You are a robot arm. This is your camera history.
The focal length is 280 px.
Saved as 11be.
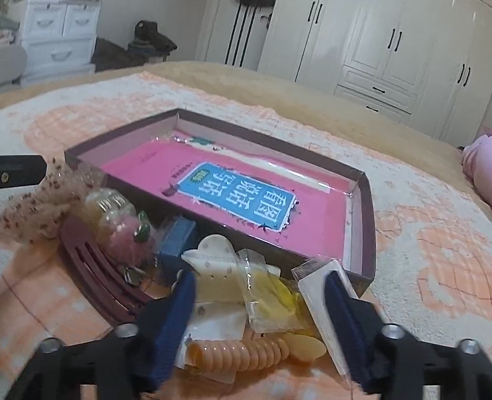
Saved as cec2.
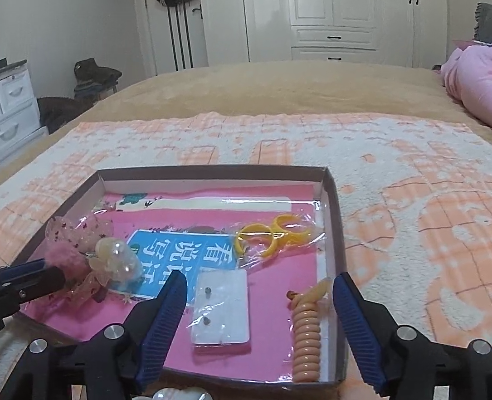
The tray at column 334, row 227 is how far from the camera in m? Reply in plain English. Estimated at 0.23 metres.
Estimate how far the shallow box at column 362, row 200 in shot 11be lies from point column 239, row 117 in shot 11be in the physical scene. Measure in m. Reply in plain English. Roughly 0.34 metres in a straight line.
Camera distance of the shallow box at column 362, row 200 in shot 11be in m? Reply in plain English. That's 0.32 metres.
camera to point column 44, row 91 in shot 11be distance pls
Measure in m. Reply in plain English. It's 0.48 metres away.
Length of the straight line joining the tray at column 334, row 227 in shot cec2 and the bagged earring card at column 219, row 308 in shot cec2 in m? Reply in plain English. They're about 0.11 metres apart.
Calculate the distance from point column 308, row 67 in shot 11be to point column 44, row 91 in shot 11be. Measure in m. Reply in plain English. Around 2.44 metres.
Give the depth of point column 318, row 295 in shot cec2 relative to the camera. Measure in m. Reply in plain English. Around 0.18 metres.
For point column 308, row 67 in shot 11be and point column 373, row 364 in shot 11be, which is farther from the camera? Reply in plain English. Farther: point column 308, row 67 in shot 11be
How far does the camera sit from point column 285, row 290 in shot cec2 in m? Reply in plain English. It's about 0.21 metres away.
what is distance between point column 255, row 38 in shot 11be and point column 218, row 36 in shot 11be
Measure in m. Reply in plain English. The distance is about 0.49 metres.
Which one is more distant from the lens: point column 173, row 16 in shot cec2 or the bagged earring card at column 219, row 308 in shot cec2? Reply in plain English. It would be point column 173, row 16 in shot cec2.
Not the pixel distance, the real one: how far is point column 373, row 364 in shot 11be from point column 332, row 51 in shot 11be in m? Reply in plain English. I get 2.78 metres.
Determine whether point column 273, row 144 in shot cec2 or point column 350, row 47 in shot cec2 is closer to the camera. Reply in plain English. Point column 273, row 144 in shot cec2, by the look of it.
